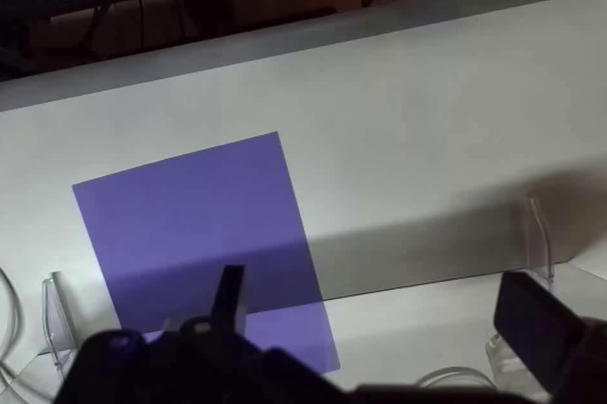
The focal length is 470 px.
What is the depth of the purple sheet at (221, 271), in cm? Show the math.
True size ≈ 25.8 cm
Edges: (112, 301), (308, 248)
Apparent size = sqrt((308 - 112)^2 + (301 - 248)^2) = 203 px
Distance = focal length * true size / apparent size = 470 * 25.8 / 203 = 59.7 cm
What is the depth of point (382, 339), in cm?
63.3
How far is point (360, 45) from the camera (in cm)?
56.1
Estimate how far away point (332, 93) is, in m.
0.57
